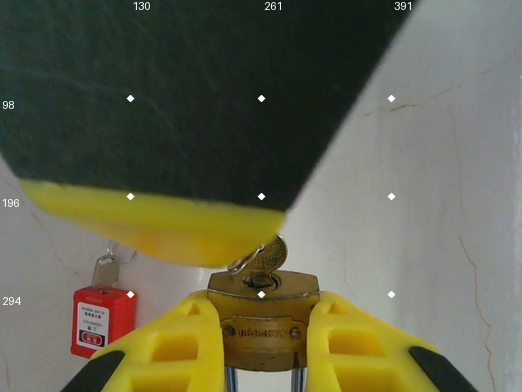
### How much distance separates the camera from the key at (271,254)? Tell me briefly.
Estimated at 92 millimeters.

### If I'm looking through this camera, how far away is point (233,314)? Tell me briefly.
Depth: 81 millimeters.

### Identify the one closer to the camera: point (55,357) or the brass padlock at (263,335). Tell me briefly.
The brass padlock at (263,335) is in front.

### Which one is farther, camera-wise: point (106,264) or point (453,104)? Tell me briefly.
Looks like point (106,264).

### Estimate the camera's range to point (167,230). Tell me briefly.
Approximately 46 millimeters.

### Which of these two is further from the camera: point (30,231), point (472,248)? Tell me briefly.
It's point (30,231).

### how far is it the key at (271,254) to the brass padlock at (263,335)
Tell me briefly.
Best guess: 22 millimeters.

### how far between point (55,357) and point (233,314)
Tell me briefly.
Somewhere around 253 millimeters.

